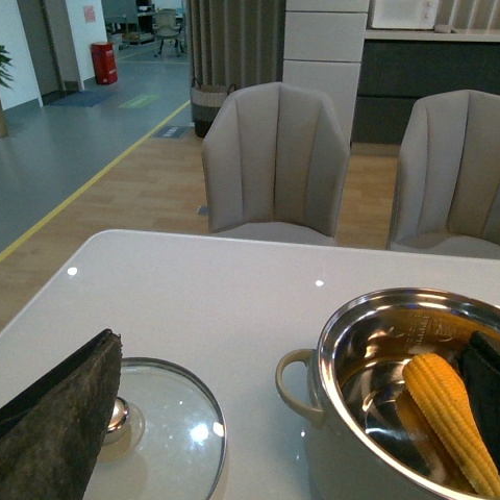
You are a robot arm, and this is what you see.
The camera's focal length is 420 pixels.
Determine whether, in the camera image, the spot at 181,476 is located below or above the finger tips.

below

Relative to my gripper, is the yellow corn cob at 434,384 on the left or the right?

right

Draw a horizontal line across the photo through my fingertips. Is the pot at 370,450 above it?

no

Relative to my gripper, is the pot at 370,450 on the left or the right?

right

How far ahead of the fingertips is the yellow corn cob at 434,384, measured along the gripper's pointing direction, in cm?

21.9 cm

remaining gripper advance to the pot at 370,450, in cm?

11.1 cm

